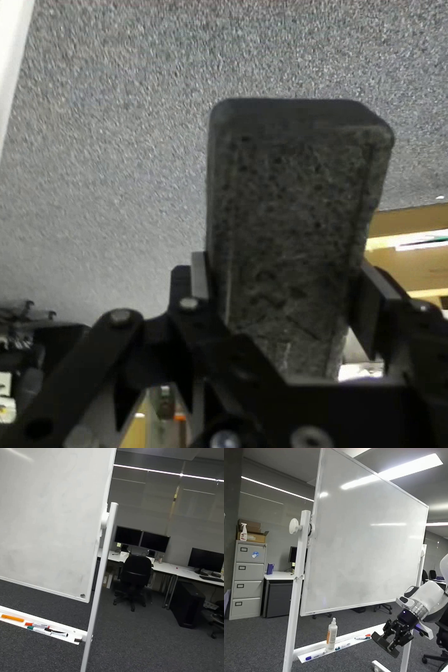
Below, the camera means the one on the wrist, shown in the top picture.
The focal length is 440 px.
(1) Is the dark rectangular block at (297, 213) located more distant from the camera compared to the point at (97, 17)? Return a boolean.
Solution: False
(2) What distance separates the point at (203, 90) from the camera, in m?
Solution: Depth: 1.47 meters.
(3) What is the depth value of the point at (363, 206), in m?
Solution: I'd estimate 0.14 meters.
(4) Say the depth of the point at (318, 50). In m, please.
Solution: Roughly 1.36 meters from the viewpoint.
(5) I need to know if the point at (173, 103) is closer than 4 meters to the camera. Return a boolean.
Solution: True
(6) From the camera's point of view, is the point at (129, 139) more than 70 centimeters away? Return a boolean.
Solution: True
